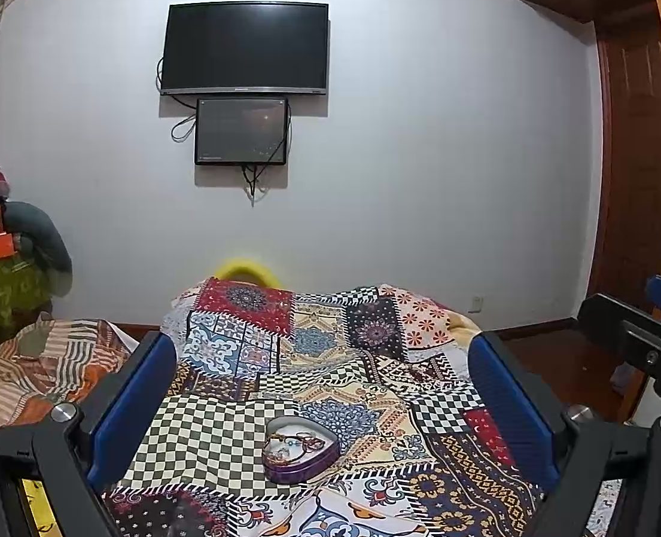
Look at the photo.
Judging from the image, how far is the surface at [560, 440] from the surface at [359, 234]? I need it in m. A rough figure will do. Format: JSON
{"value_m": 1.7}
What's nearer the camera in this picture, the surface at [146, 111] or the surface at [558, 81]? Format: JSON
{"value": "surface at [146, 111]"}
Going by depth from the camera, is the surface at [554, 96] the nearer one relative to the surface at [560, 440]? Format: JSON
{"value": false}
